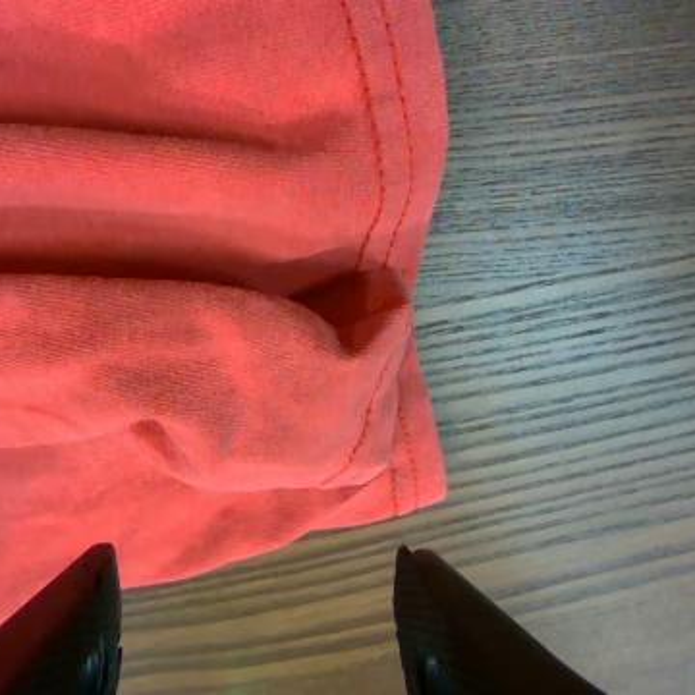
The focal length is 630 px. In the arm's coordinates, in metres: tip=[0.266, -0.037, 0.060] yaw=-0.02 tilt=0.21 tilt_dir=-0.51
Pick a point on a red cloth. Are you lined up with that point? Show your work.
Red cloth: pixel (43, 215)
Where the gripper would land: (237, 418)
Error right in the picture ≈ -0.035 m
Error up in the picture ≈ 0.039 m
Picture right, in the arm's axes = (cos(yaw), sin(yaw)) = (cos(-0.02), sin(-0.02)) = (1.000, -0.020)
Picture up, in the arm's axes = (-sin(yaw), cos(yaw)) = (0.020, 1.000)
Move = error right × picture right + error up × picture up = -0.035 × (1.000, -0.020) + 0.039 × (0.020, 1.000) = (-0.034, 0.040) m
Goal = tip + move = (0.266, -0.037) + (-0.034, 0.040) = (0.232, 0.003) m
Length of the move = √((-0.034)² + 0.040²) = 0.052 m
Lined up (within 0.02 m)? 0.052 ≥ 0.02, so no
